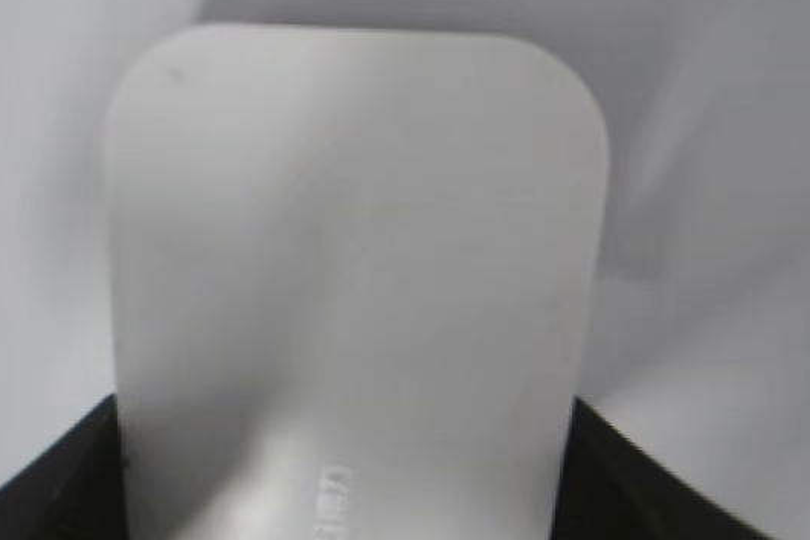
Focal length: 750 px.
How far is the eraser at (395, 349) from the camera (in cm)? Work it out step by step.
True span ≈ 6.3 cm
Edges: (116, 349), (581, 349)
Apparent span = 581 − 116 = 465 px
Depth = focal length × true span / apparent span = 750 × 6.3 / 465 = 10.2 cm
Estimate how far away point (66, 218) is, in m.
0.133
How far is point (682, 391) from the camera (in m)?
0.135
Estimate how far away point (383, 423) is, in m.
0.106
